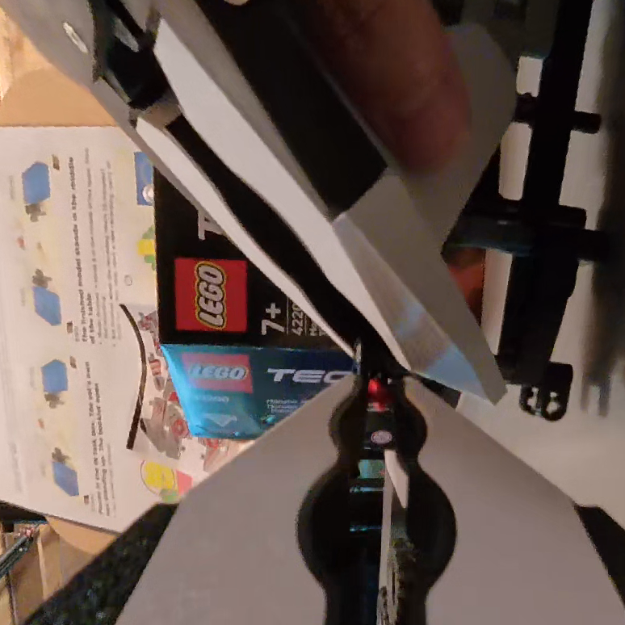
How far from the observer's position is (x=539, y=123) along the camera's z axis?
162 mm

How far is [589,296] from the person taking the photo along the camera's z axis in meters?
0.174

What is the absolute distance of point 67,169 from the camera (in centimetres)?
47.4

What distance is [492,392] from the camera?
0.151 metres

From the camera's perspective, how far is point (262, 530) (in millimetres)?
88

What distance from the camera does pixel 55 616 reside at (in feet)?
0.248

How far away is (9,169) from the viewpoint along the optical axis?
49.8cm

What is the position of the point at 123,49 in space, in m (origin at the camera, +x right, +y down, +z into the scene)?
(-0.037, -0.051, 0.156)

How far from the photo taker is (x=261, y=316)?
28.8 centimetres

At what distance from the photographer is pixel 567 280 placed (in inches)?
6.21
